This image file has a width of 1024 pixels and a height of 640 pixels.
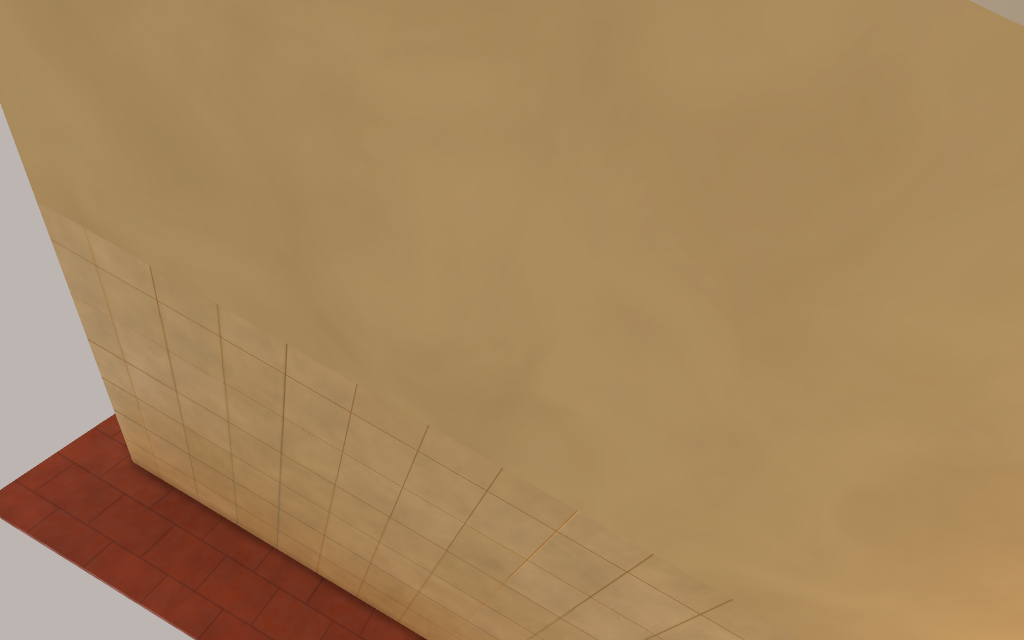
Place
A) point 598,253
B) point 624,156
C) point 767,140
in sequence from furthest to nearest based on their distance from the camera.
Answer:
point 598,253, point 624,156, point 767,140

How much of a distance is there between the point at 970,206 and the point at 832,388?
31.3 cm

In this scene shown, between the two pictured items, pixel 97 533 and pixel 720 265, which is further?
pixel 97 533

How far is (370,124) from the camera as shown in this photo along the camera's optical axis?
0.76m

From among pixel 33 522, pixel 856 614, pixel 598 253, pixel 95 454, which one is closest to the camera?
pixel 598 253

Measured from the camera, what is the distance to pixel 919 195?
1.811ft

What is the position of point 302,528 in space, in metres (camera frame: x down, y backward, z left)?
(0.867, -1.838, 0.871)

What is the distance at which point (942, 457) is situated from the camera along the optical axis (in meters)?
0.72

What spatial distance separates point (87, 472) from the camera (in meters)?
2.04

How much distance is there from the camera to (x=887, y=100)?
51.5 cm

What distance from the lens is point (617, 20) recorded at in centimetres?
56.3

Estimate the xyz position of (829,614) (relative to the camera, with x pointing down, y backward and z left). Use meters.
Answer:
(0.677, -1.017, -0.730)

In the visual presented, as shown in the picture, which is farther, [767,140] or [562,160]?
[562,160]

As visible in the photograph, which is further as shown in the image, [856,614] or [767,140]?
[856,614]

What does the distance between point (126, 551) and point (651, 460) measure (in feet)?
7.43

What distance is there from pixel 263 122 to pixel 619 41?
2.158ft

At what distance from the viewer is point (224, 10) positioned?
29.04 inches

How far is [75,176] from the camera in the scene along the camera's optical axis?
1.11 meters

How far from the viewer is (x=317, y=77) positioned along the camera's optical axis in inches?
29.31

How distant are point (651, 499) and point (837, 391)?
0.47m

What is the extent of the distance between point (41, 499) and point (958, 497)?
120.39 inches

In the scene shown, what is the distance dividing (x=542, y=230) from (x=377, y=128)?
0.33 meters

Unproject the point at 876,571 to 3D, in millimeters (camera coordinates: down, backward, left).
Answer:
(512, -900, -742)
